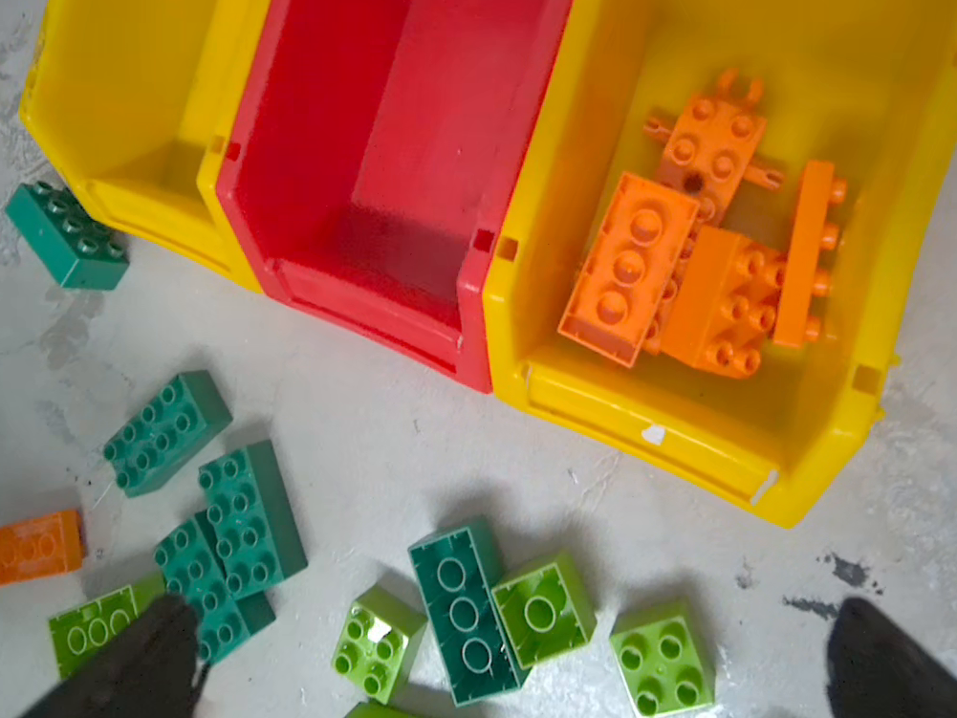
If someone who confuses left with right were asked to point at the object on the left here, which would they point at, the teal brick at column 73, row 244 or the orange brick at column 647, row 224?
the orange brick
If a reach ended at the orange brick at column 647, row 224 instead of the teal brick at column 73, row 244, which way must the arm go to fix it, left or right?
left
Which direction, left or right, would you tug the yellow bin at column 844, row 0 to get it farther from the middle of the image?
right
